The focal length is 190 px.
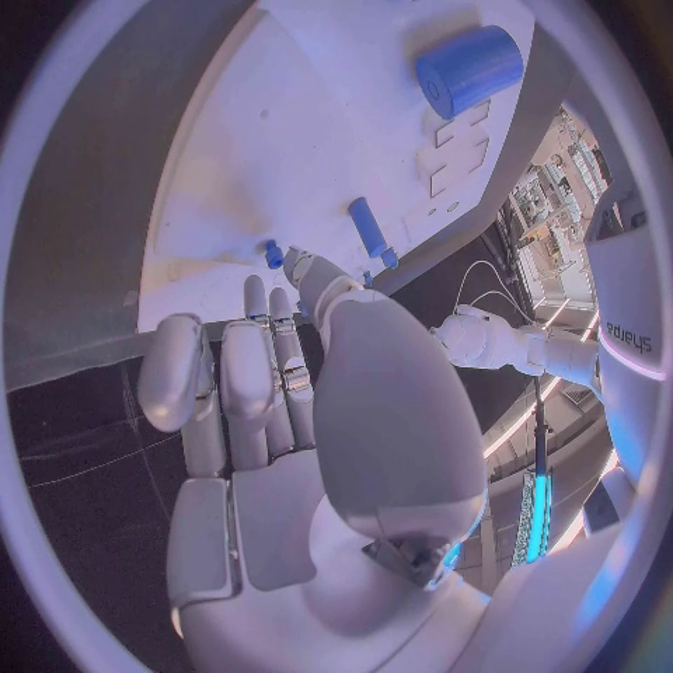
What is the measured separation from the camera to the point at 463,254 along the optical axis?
2.009ft

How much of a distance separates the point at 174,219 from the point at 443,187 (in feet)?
0.732

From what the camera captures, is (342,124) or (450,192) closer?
(342,124)

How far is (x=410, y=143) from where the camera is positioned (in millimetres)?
111

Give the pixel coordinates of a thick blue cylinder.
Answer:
[471, 69]

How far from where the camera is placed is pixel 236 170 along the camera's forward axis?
82mm

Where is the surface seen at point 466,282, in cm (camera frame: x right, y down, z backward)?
(53.0, -16.6, -61.6)

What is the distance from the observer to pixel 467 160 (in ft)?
0.389

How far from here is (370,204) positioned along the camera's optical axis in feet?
0.542

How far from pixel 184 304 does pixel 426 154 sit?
0.247 meters

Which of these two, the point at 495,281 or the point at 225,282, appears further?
the point at 495,281

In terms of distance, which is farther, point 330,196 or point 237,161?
point 330,196

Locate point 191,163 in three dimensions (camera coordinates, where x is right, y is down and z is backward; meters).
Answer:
(-0.068, -0.068, -0.064)

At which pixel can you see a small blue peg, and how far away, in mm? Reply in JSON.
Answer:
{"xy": [271, 251], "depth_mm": 131}

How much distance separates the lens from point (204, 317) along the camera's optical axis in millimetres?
191

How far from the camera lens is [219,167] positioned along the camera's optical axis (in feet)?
0.248

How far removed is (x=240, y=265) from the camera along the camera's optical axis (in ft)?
0.512

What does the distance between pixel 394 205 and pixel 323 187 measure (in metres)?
0.098

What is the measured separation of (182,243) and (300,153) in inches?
3.56
